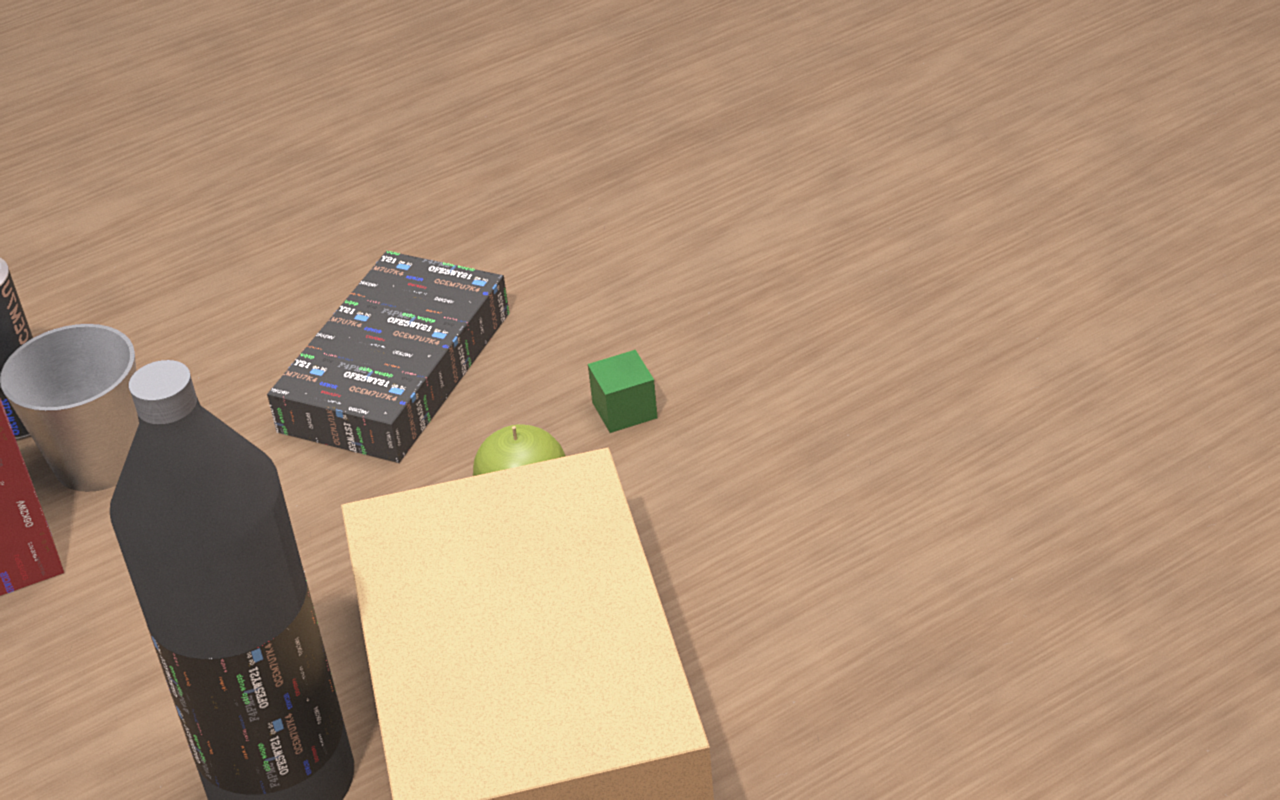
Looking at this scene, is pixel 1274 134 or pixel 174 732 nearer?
pixel 174 732

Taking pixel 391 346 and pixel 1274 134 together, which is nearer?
pixel 391 346

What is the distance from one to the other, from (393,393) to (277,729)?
34.3 cm

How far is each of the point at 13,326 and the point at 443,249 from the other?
0.344m

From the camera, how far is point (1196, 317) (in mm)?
1440

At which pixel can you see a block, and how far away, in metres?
[622, 391], 1.373 metres

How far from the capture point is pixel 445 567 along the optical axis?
1.191 metres

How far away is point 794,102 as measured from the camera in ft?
5.548

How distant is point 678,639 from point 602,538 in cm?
9.2

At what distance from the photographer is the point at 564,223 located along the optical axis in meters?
1.584

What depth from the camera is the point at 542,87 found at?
5.704 feet

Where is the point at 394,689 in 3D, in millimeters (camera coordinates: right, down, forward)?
(-138, 163, 1122)

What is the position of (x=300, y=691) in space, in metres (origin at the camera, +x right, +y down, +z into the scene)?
(-0.186, 0.160, 1.093)

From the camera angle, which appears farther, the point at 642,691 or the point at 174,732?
the point at 174,732

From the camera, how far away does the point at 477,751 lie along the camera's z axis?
1084 millimetres

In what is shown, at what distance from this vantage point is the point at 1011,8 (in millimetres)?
1780

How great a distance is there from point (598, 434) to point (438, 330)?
0.143 metres

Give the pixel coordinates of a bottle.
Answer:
(227, 600)

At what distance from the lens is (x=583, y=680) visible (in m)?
1.116
